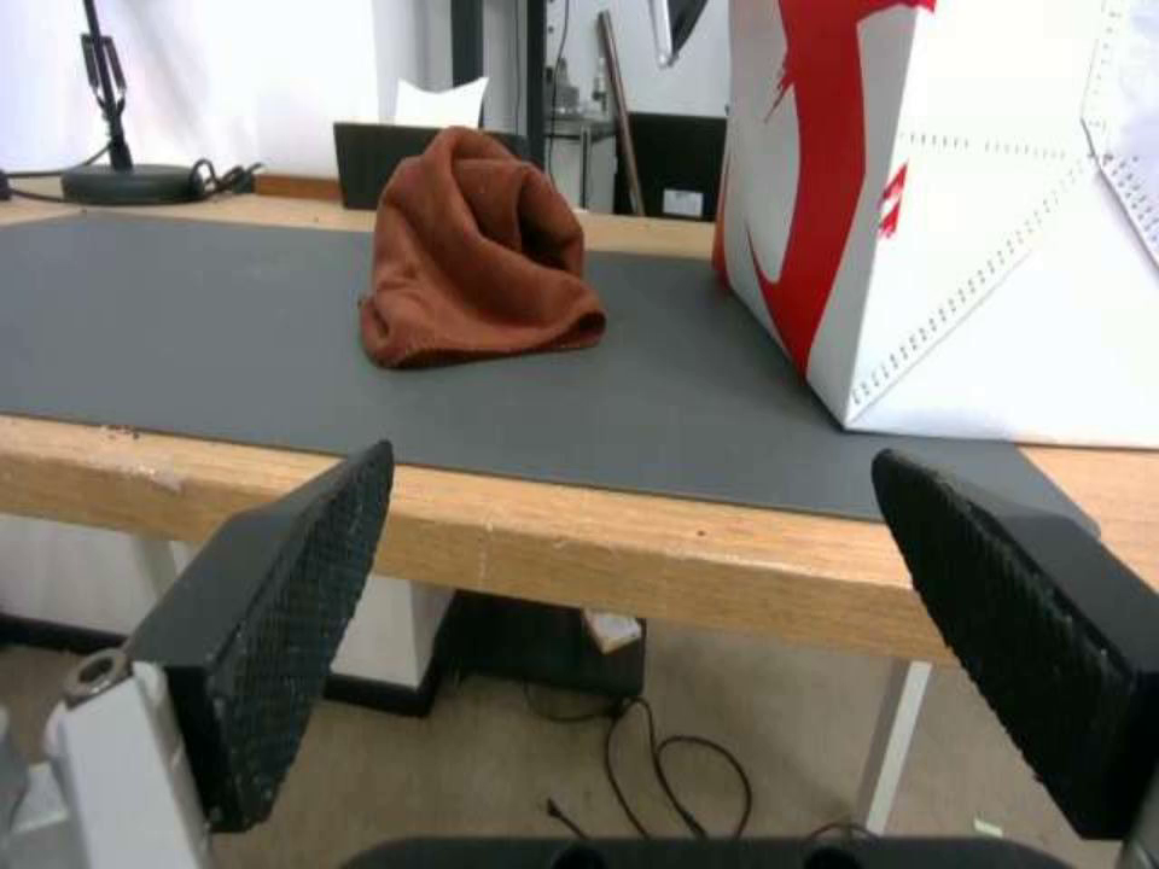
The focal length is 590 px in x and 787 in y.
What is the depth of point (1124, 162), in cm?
24.7
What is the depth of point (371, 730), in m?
1.144
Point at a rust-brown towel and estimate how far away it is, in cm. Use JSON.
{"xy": [477, 275], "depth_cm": 34.4}
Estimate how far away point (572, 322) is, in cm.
34.2
